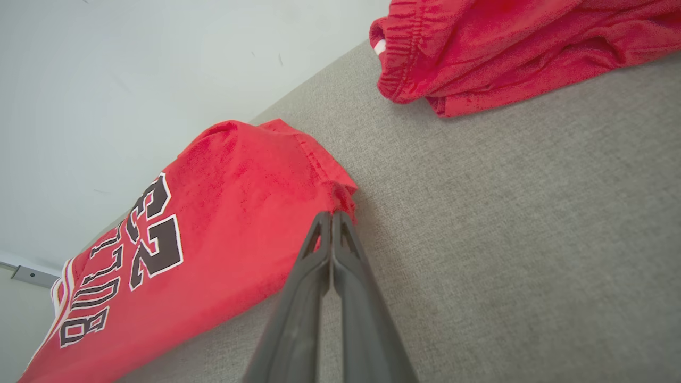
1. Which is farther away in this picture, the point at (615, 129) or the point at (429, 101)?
the point at (429, 101)
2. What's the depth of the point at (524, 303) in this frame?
I'd estimate 9.9 cm.
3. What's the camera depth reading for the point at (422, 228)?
13.3 cm or so.
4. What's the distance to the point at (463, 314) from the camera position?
It's roughly 10.7 cm from the lens.
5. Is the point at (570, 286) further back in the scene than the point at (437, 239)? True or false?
False.
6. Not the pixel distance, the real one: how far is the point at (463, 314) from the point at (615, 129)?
Roughly 10.8 cm in a straight line.
